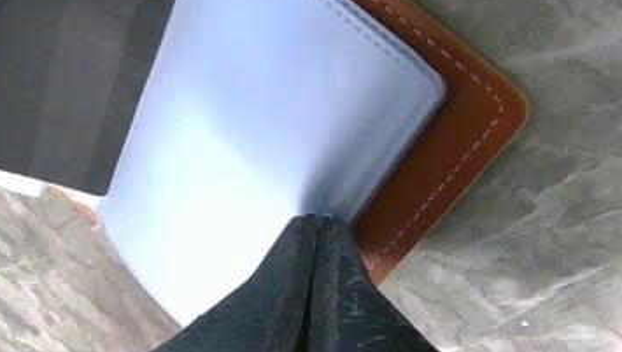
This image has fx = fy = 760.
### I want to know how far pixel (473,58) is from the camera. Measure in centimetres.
roughly 12.2 centimetres

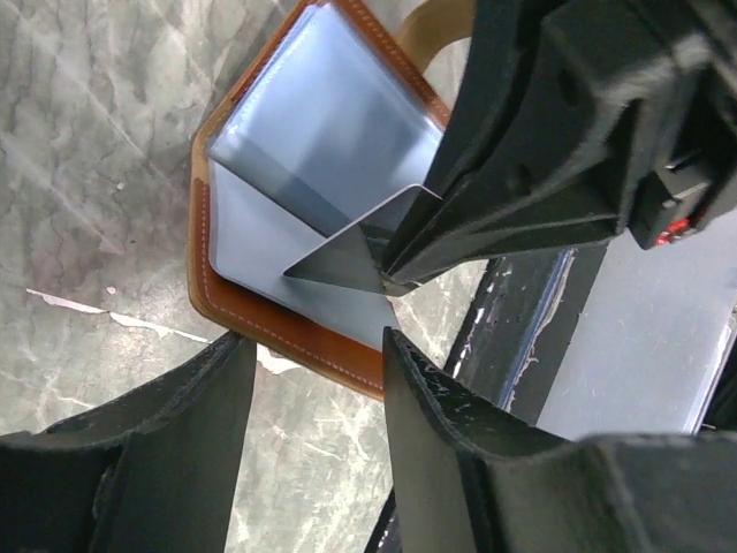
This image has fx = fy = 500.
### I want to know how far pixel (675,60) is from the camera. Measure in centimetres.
roughly 8.3 centimetres

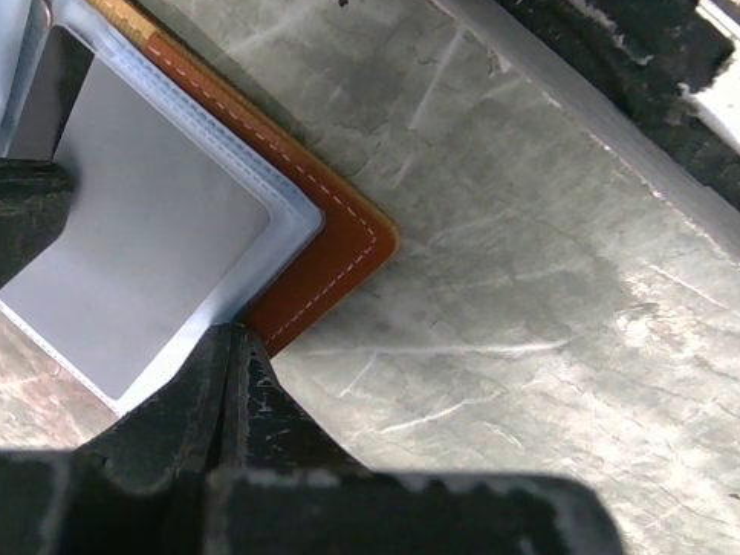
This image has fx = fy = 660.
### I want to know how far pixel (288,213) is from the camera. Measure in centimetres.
roughly 12.1 centimetres

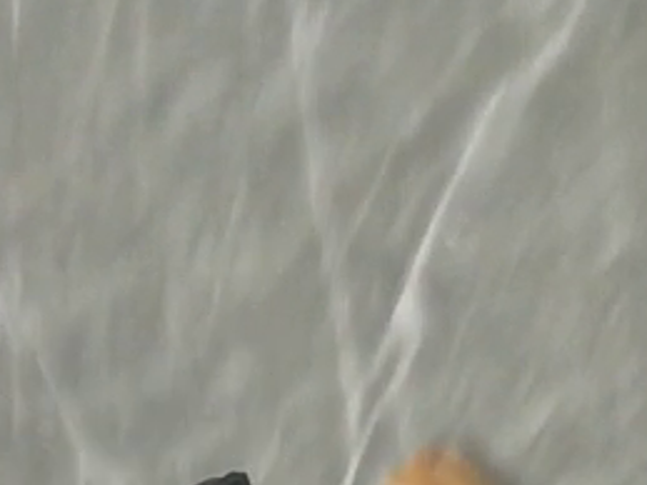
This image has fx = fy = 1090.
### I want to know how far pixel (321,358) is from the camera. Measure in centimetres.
roughly 38.6 centimetres

